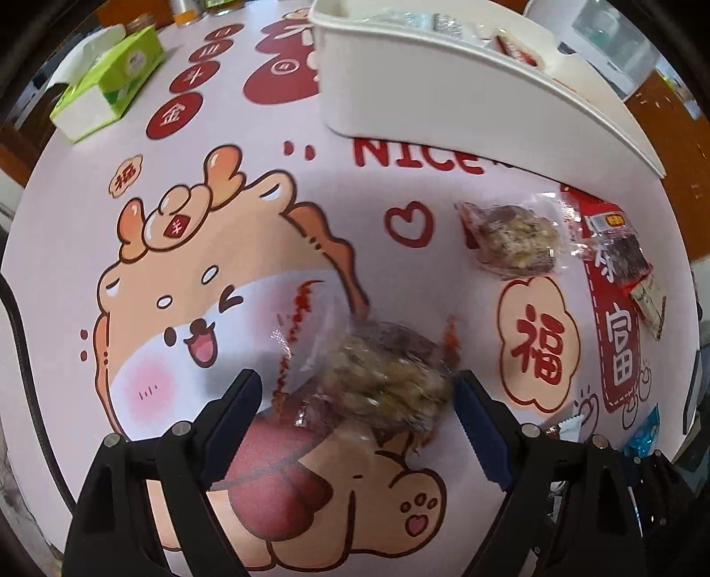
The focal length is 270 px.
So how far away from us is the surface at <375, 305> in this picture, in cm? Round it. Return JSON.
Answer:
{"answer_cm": 13}
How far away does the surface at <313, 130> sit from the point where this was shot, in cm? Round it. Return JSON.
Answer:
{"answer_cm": 15}
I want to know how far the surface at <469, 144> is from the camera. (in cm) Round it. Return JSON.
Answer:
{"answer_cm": 15}
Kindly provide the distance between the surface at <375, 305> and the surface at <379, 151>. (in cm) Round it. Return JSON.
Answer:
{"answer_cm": 10}
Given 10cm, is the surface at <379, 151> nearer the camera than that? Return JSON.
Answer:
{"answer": false}
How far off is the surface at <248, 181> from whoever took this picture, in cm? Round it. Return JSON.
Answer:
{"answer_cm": 14}
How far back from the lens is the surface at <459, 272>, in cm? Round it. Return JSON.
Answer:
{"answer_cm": 14}
